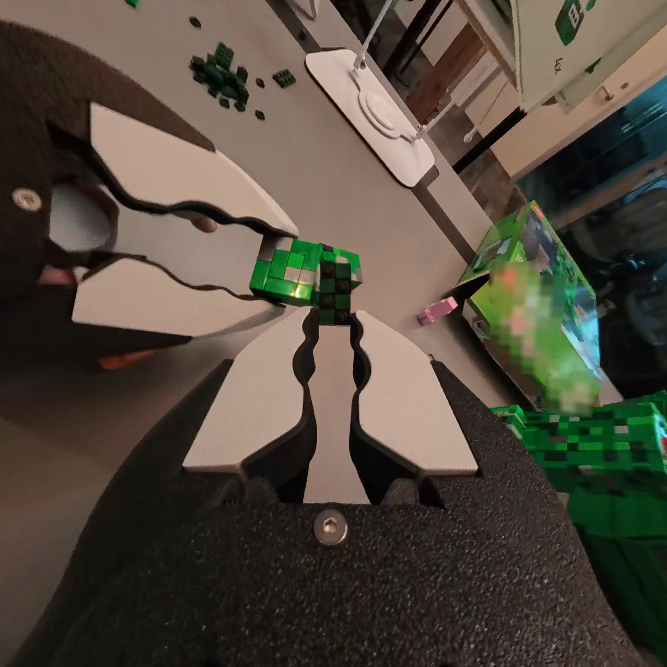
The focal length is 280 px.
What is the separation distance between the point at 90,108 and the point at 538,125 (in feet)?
13.055

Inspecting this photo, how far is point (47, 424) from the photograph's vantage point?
0.142 m

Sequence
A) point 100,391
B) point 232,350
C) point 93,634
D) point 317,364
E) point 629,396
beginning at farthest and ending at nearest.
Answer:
point 629,396 → point 317,364 → point 232,350 → point 100,391 → point 93,634

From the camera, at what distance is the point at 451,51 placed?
5.953 feet

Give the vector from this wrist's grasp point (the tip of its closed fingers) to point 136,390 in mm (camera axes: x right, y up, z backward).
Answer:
(-117, -44, -23)

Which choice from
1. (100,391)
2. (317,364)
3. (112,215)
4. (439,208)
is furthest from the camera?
(439,208)

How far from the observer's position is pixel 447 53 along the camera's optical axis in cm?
182.8

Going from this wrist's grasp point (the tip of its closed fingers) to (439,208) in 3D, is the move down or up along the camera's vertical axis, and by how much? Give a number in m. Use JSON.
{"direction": "up", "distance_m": 0.195}

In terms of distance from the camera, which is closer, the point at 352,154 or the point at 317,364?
the point at 317,364

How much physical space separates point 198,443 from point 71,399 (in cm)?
13.6

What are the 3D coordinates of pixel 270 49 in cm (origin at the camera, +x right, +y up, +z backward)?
(-7.8, 35.2, -34.7)

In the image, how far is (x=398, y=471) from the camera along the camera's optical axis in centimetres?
6.5

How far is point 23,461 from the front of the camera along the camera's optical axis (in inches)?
5.26

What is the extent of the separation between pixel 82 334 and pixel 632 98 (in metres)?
4.056

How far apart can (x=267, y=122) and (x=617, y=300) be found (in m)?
3.547

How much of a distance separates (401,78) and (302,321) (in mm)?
3173

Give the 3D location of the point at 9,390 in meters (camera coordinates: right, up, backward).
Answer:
(-0.160, -0.028, -0.138)

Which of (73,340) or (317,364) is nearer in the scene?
(73,340)

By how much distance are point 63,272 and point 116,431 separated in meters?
0.094

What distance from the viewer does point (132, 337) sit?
110 mm

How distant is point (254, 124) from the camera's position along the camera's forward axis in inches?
11.41

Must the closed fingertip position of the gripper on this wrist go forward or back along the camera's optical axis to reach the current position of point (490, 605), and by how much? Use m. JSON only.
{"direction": "back", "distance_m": 0.102}

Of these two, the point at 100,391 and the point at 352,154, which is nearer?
the point at 100,391

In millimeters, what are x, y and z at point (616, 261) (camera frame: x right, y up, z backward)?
(2335, 597, -2307)

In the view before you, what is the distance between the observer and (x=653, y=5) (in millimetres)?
289

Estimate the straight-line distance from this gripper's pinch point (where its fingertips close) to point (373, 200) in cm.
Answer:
28.0

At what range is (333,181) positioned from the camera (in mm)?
331
